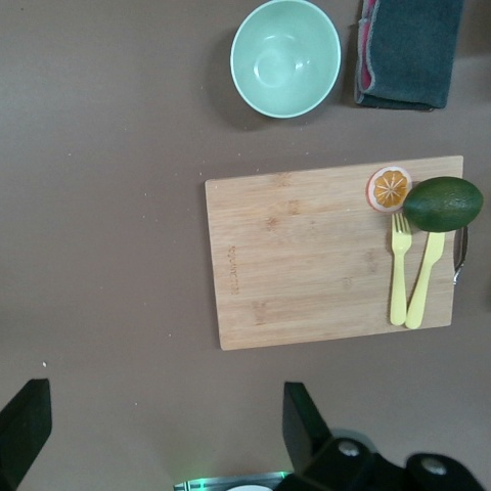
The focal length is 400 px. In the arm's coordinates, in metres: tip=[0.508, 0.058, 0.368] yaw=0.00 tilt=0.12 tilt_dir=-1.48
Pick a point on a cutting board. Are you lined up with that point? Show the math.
Cutting board: pixel (302, 253)
Where the gripper would land: (182, 228)
Gap right in the image ≈ 0.157 m
Gap up in the image ≈ -0.033 m
Image right, in the arm's axes = (cos(yaw), sin(yaw)) = (cos(0.00), sin(0.00)) = (1.000, 0.000)
Image up, in the arm's axes = (-sin(yaw), cos(yaw)) = (0.000, 1.000)
Move = gap right · image right + gap up · image up = 0.157 · (1.000, 0.000) + (-0.033) · (0.000, 1.000) = (0.157, -0.033) m
New position = tip + move = (0.508, 0.058) + (0.157, -0.033) = (0.665, 0.025) m
Distance to move = √(0.157² + (-0.033)²) = 0.160 m
Lined up (within 0.02 m)? 0.160 ≥ 0.02, so no
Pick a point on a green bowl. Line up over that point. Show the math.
Green bowl: pixel (286, 45)
Where the gripper would land: (182, 228)
Gap right in the image ≈ 0.124 m
Gap up in the image ≈ 0.217 m
Image right, in the arm's axes = (cos(yaw), sin(yaw)) = (cos(0.00), sin(0.00)) = (1.000, 0.000)
Image up, in the arm's axes = (-sin(yaw), cos(yaw)) = (0.000, 1.000)
Move = gap right · image right + gap up · image up = 0.124 · (1.000, 0.000) + 0.217 · (0.000, 1.000) = (0.124, 0.217) m
New position = tip + move = (0.508, 0.058) + (0.124, 0.217) = (0.632, 0.275) m
Distance to move = √(0.124² + 0.217²) = 0.250 m
Lined up already (within 0.02 m)? 0.250 ≥ 0.02, so no
